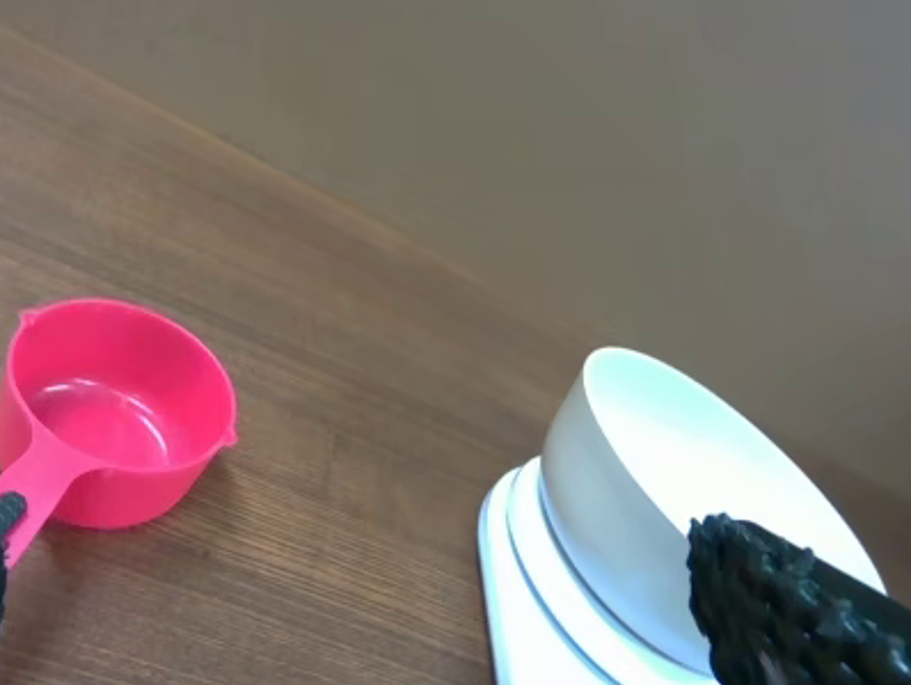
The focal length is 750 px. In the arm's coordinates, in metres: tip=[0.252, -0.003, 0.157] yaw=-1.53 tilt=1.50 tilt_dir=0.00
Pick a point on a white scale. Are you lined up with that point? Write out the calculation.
White scale: pixel (564, 649)
Spot straight below the gripper: below the image
Offset right in the image ≈ 0.180 m
Offset up in the image ≈ 0.128 m
Image right, in the arm's axes = (cos(yaw), sin(yaw)) = (cos(-1.53), sin(-1.53)) = (0.041, -0.999)
Image up, in the arm's axes = (-sin(yaw), cos(yaw)) = (0.999, 0.041)
Move = offset right × image right + offset up × image up = 0.180 × (0.041, -0.999) + 0.128 × (0.999, 0.041) = (0.135, -0.175) m
Target = tip + move = (0.252, -0.003) + (0.135, -0.175) = (0.387, -0.178) m
Length of the move = √(0.135² + (-0.175)²) = 0.221 m
Lined up (within 0.02 m)? 0.221 ≥ 0.02, so no
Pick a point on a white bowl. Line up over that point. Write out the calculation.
White bowl: pixel (676, 468)
Spot straight below the gripper: below the image
Offset right in the image ≈ 0.264 m
Offset up in the image ≈ 0.244 m
Image right, in the arm's axes = (cos(yaw), sin(yaw)) = (cos(-1.53), sin(-1.53)) = (0.041, -0.999)
Image up, in the arm's axes = (-sin(yaw), cos(yaw)) = (0.999, 0.041)
Move = offset right × image right + offset up × image up = 0.264 × (0.041, -0.999) + 0.244 × (0.999, 0.041) = (0.255, -0.254) m
Target = tip + move = (0.252, -0.003) + (0.255, -0.254) = (0.507, -0.257) m
Length of the move = √(0.255² + (-0.254)²) = 0.360 m
Lined up to begin with (within 0.02 m)? 0.360 ≥ 0.02, so no
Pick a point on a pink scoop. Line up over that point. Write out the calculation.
Pink scoop: pixel (117, 399)
Spot straight below the gripper: below the image
Offset right in the image ≈ -0.030 m
Offset up in the image ≈ 0.188 m
Image right, in the arm's axes = (cos(yaw), sin(yaw)) = (cos(-1.53), sin(-1.53)) = (0.041, -0.999)
Image up, in the arm's axes = (-sin(yaw), cos(yaw)) = (0.999, 0.041)
Move = offset right × image right + offset up × image up = -0.030 × (0.041, -0.999) + 0.188 × (0.999, 0.041) = (0.187, 0.038) m
Target = tip + move = (0.252, -0.003) + (0.187, 0.038) = (0.439, 0.035) m
Length of the move = √(0.187² + 0.038²) = 0.191 m
Lined up to begin with (within 0.02 m)? 0.191 ≥ 0.02, so no
